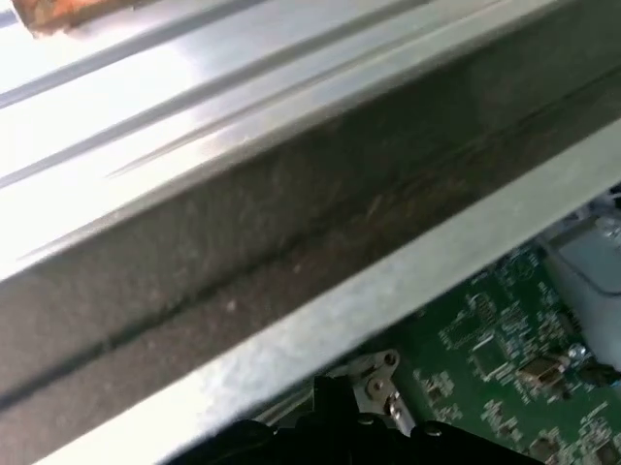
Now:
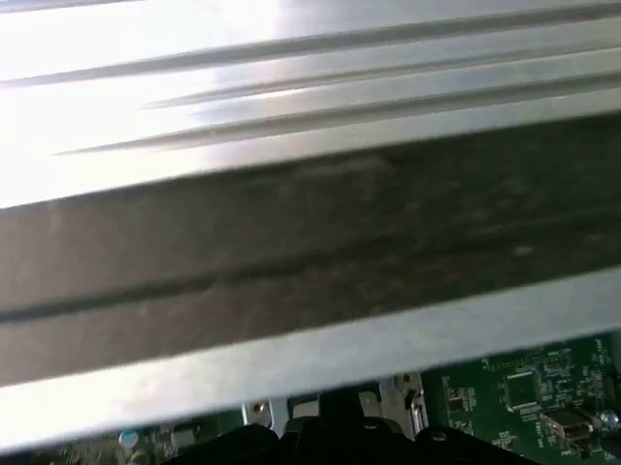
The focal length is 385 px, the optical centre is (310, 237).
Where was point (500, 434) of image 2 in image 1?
[486, 406]
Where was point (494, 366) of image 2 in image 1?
[457, 343]
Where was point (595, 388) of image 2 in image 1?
[555, 329]
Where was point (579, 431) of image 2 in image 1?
[553, 375]
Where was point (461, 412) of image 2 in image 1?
[442, 399]
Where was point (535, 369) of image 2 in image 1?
[495, 332]
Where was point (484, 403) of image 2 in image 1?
[461, 382]
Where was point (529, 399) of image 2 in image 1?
[500, 362]
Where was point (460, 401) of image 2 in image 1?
[437, 389]
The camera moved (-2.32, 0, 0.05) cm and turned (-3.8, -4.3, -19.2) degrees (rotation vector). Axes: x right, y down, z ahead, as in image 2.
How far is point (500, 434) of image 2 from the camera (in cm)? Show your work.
In image 1: (486, 406)
Lens distortion: small
Without the rotation = (486, 406) rotated by (3.8, 4.3, 19.2) degrees = (453, 434)
Disparity in x = 453 - 500 = -47 px
Pixels from centre = 453 - 310 = 143 px
Depth = (focal length × move right - pixels from centre × move ahead) / disparity = (385 × (-2.32) - 143 × 0.05) / (-47) = (-893.2 - 7.15) / (-47) = -900.35 / (-47) = 19.2 cm
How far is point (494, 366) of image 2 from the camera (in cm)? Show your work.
In image 1: (457, 343)
Lens distortion: small
Without the rotation = (457, 343) rotated by (3.8, 4.3, 19.2) degrees = (447, 366)
Disparity in x = 447 - 494 = -47 px
Pixels from centre = 447 - 310 = 137 px
Depth = (focal length × move right - pixels from centre × move ahead) / disparity = (385 × (-2.32) - 137 × 0.05) / (-47) = (-893.2 - 6.85) / (-47) = -900.05 / (-47) = 19.1 cm
